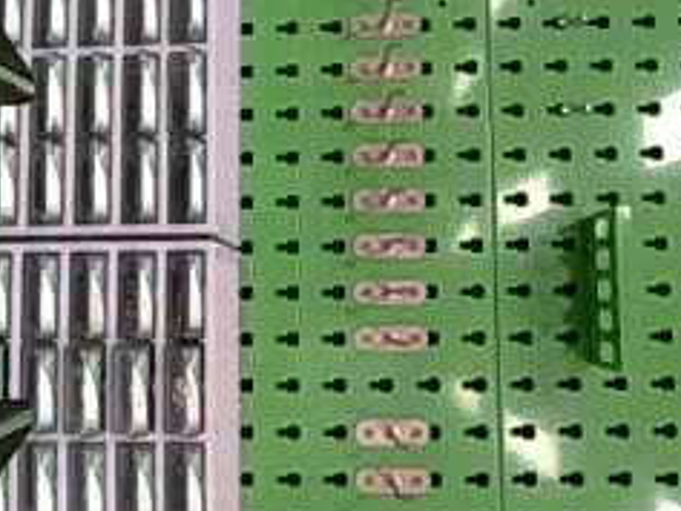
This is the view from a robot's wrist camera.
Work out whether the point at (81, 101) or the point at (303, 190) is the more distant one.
It would be the point at (303, 190).
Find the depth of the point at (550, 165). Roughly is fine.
About 0.69 meters.
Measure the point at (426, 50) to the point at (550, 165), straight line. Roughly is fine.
approx 0.19 meters
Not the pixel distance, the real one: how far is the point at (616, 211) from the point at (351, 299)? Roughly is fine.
About 0.28 meters, straight-line.
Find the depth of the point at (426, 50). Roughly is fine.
It's 0.70 meters away.
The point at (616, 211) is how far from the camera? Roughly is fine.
It's roughly 0.62 meters from the lens.
